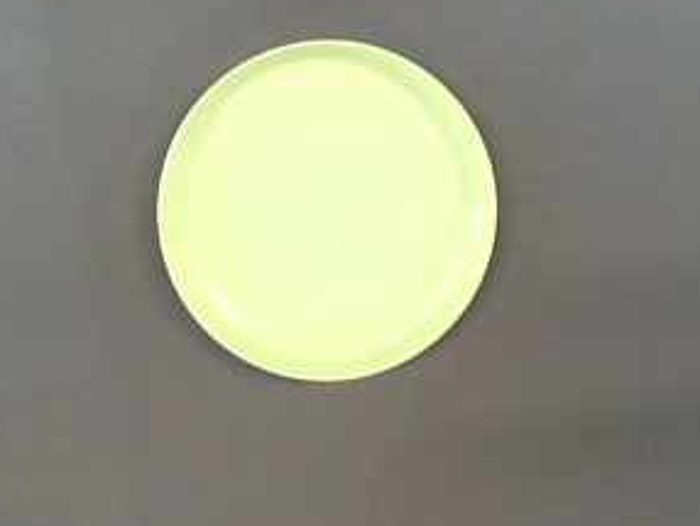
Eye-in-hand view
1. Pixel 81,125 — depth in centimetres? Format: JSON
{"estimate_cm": 52.0}
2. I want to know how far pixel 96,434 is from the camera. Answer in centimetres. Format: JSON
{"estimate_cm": 54.5}
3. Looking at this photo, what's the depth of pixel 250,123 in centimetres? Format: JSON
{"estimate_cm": 52.2}
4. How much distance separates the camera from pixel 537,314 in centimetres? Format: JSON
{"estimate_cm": 55.1}
